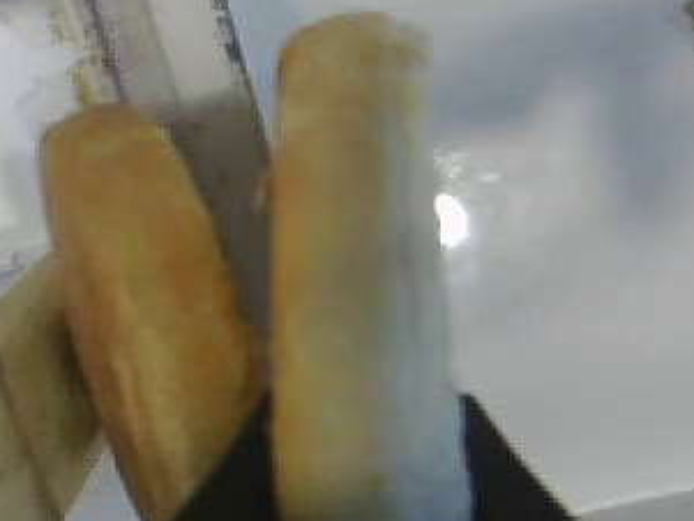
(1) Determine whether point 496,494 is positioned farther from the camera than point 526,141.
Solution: Nope
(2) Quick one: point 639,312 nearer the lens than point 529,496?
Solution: Nope
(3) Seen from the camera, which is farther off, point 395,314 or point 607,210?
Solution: Point 607,210
